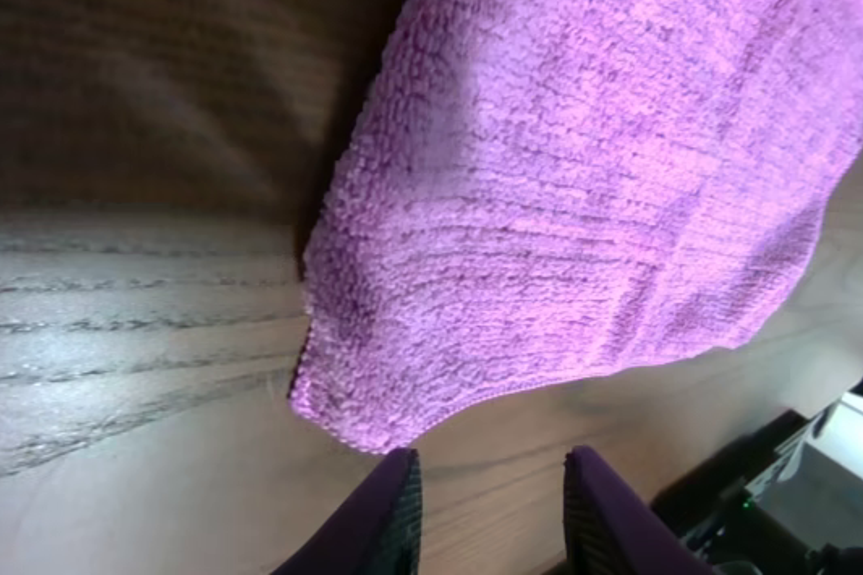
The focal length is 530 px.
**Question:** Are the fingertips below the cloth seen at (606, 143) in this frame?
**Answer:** Yes.

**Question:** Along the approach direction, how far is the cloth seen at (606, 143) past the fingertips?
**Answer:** Around 0.087 metres to go.

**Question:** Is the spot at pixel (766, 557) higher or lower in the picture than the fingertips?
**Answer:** The spot at pixel (766, 557) is lower in the picture.

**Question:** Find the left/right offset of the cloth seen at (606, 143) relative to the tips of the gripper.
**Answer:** About 0.037 metres right, I think.

